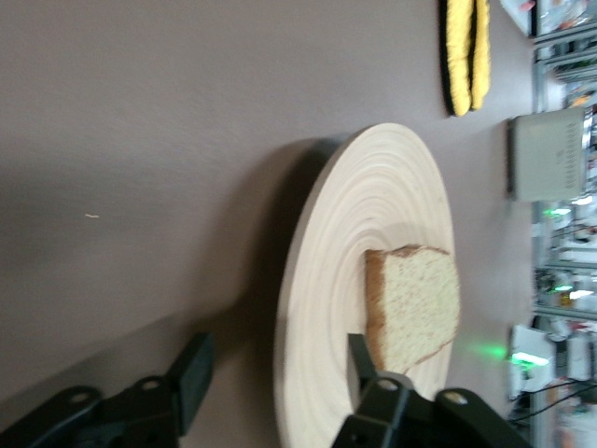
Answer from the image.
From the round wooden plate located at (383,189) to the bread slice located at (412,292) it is 0.10 m.
